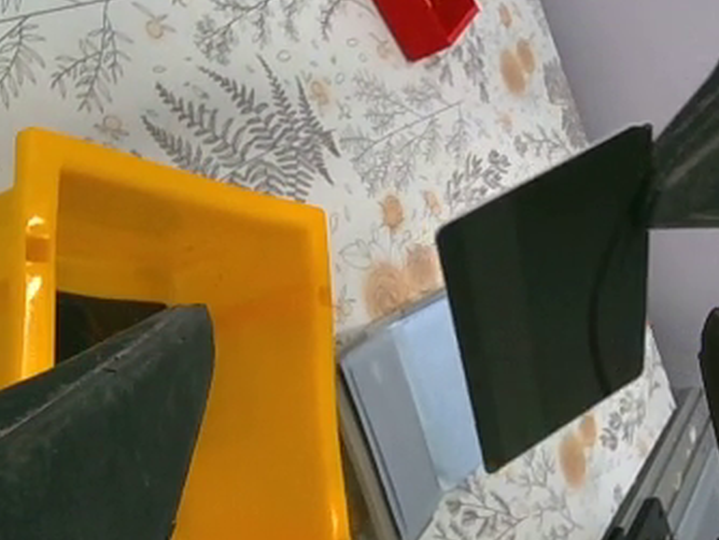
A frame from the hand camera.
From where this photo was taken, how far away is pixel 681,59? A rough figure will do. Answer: 74 centimeters
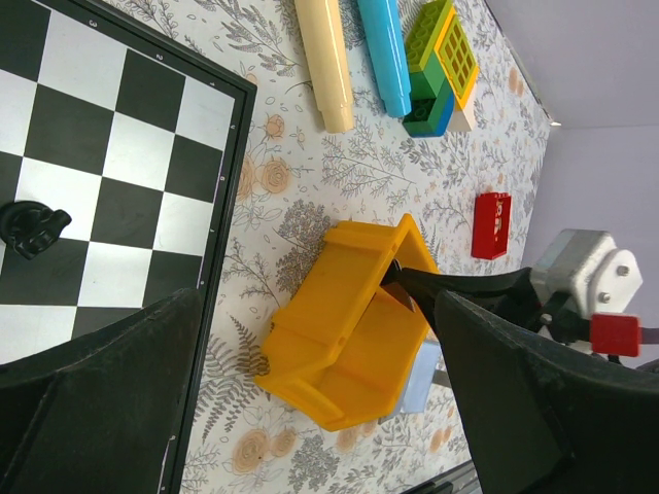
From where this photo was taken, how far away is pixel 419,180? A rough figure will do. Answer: 50 centimeters
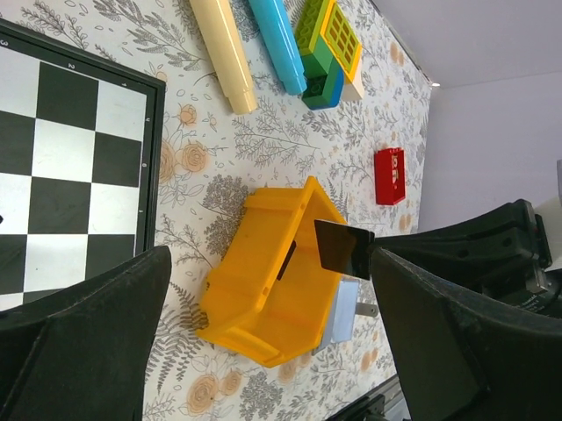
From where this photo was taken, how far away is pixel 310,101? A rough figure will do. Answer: 45 centimeters
